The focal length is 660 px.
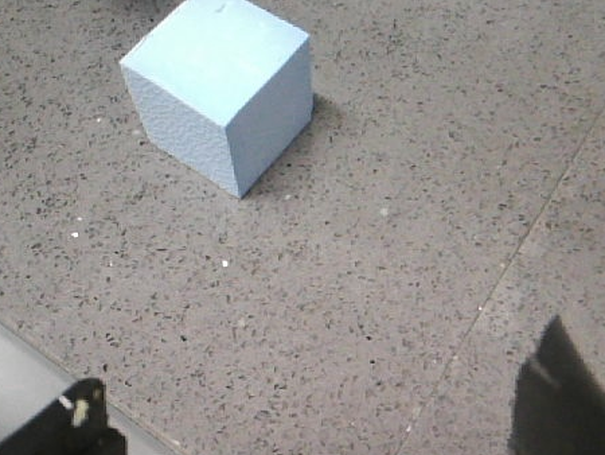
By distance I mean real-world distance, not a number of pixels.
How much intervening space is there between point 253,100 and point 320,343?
108 millimetres

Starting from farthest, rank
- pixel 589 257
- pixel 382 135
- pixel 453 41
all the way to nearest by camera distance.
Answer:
pixel 453 41 → pixel 382 135 → pixel 589 257

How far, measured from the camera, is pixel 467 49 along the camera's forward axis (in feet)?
1.20

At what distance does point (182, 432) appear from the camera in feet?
0.89

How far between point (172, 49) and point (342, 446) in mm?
182

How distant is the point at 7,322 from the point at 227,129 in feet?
0.43

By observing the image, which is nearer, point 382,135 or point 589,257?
point 589,257

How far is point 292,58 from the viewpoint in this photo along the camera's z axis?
11.45 inches

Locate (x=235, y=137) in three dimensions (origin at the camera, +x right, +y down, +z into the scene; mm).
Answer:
(-29, -38, 284)

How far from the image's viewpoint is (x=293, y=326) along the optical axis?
11.49 inches

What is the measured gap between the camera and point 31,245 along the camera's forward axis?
1.027 ft

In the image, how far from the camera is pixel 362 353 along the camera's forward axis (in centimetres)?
28.6

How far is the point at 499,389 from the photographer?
0.28 meters

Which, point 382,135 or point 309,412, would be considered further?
point 382,135

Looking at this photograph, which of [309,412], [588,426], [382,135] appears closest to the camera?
[588,426]

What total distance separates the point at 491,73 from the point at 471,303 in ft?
0.44

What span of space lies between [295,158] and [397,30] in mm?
102

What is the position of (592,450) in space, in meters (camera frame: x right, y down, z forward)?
(0.038, 0.029, 0.086)

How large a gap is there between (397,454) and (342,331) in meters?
0.06

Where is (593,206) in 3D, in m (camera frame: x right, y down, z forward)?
(0.138, -0.010, 0.318)

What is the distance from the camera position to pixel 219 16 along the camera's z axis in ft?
0.98

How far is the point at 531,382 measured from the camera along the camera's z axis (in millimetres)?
105

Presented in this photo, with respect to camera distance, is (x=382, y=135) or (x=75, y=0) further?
(x=75, y=0)
